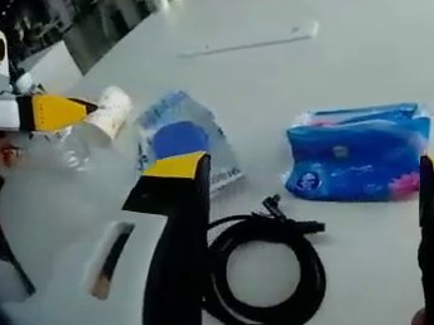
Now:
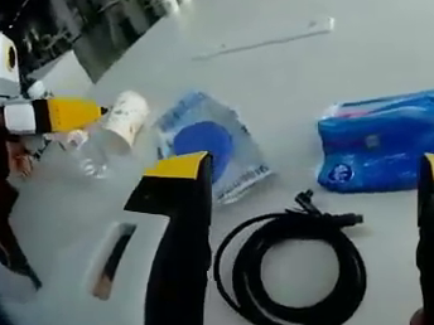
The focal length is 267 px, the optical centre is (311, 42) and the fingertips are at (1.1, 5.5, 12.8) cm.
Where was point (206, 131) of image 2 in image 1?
[185, 131]
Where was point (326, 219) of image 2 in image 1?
[289, 225]
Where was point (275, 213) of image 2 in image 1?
[242, 215]
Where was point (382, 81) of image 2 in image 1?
[360, 90]
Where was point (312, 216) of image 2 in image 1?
[277, 220]
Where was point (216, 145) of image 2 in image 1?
[192, 145]
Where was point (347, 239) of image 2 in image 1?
[310, 246]
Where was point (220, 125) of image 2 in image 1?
[198, 125]
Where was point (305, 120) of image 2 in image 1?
[280, 126]
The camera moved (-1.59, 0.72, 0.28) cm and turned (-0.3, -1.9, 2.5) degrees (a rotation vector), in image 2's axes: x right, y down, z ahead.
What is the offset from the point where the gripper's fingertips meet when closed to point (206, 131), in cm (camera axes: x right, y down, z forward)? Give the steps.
Match in image 1: (185, 131)
Lens distortion: too large to triangulate
Estimated depth ≈ 30.7 cm
Right of the camera ≈ -13.4 cm
Down from the camera ≈ 11.4 cm
From the fingertips = (right, down, depth) - fingertips = (-13.4, 11.4, 30.7) - (1.1, 5.5, 12.8) = (-14.5, 5.9, 17.9) cm
Would the fingertips close on that exact spot? no
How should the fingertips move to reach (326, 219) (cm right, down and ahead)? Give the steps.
Match in image 1: (289, 225)
Lens distortion: too large to triangulate
Estimated depth ≈ 17.1 cm
Right of the camera ≈ 1.1 cm
Down from the camera ≈ 13.6 cm
From the fingertips = (right, down, depth) - fingertips = (1.1, 13.6, 17.1) - (1.1, 5.5, 12.8) = (0.0, 8.1, 4.3) cm
Would the fingertips close on that exact spot? no
